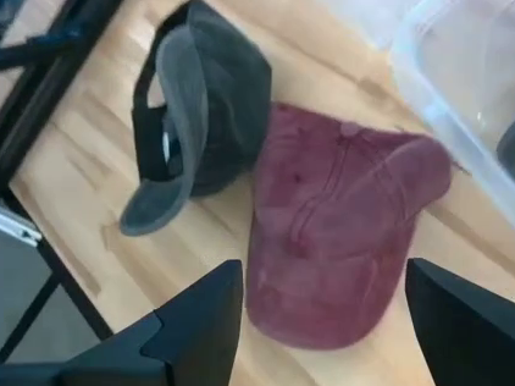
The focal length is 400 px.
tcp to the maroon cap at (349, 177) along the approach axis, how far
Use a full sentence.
Moving straight along its axis, the tool tip reaches the level of the maroon cap at (349, 177) after 22.6 cm.
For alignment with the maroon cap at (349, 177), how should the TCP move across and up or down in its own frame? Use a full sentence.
The in-plane displacement from the gripper axis to the maroon cap at (349, 177) amounts to 3.4 cm right and 3.1 cm down.
